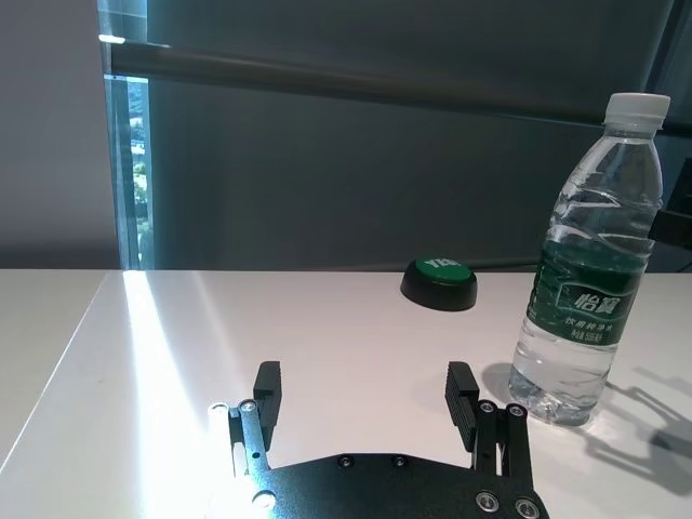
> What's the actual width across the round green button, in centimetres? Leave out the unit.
8.3
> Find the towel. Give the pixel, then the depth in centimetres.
not in this picture
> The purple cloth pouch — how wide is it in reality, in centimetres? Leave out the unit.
not in the image
